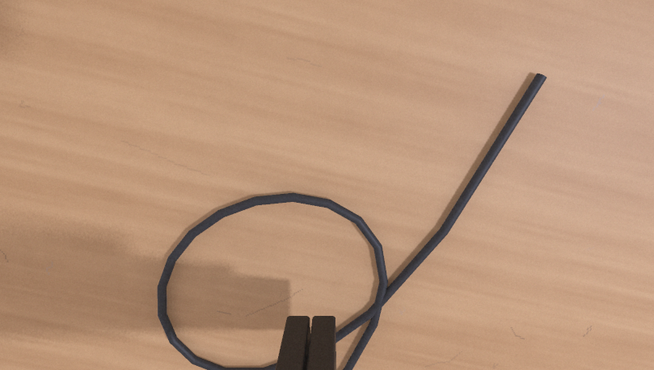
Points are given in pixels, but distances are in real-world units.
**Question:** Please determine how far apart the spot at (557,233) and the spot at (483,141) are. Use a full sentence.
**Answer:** Going straight from the spot at (557,233) to the spot at (483,141) covers 46 mm.

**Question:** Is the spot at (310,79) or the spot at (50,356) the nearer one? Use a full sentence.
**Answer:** The spot at (310,79) and the spot at (50,356) differ in depth, and the closer of them is the spot at (310,79).

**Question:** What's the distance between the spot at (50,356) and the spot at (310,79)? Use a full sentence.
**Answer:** The 3D distance between the spot at (50,356) and the spot at (310,79) comes to 156 mm.

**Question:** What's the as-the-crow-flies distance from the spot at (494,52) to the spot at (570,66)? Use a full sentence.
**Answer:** Between the spot at (494,52) and the spot at (570,66), the distance is 25 mm.

